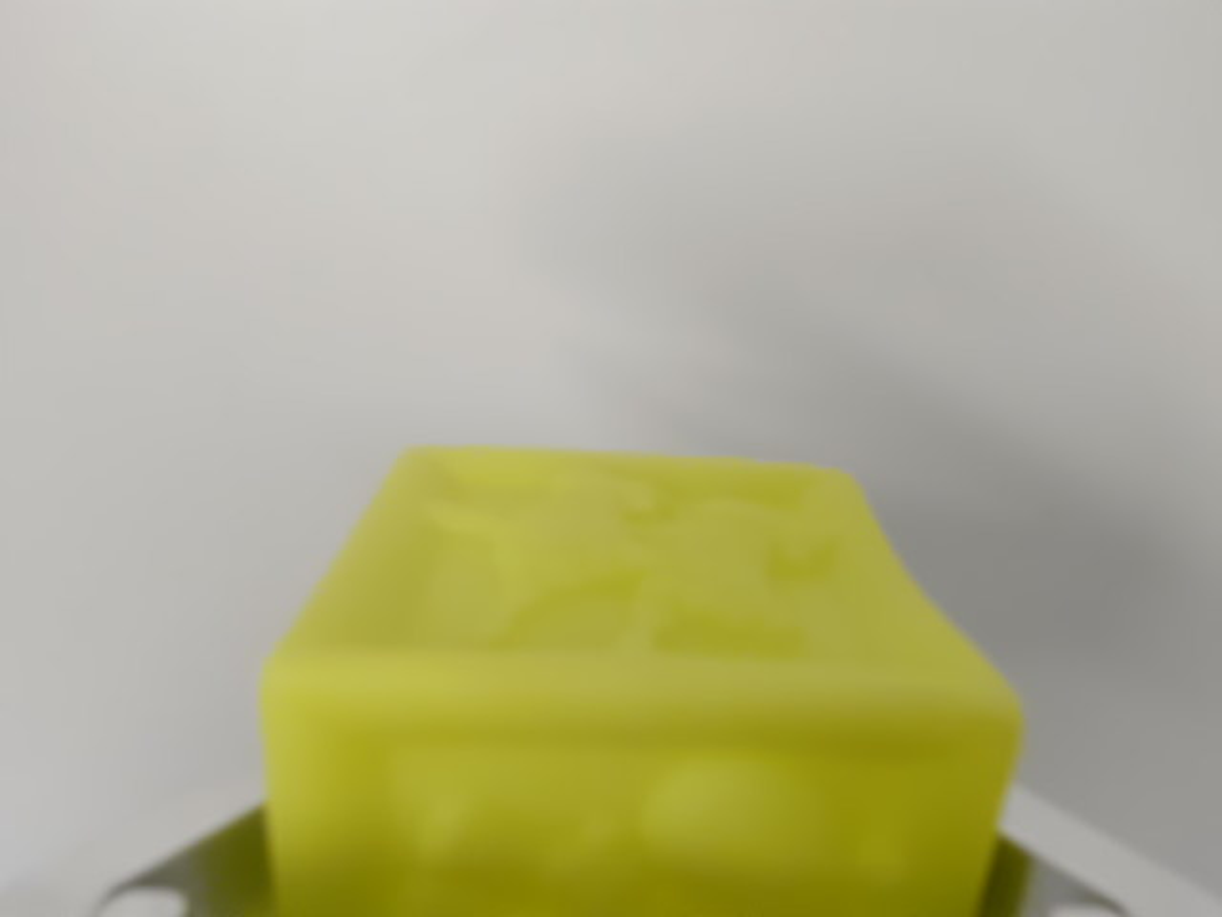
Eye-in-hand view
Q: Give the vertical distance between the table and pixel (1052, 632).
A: 0.0cm
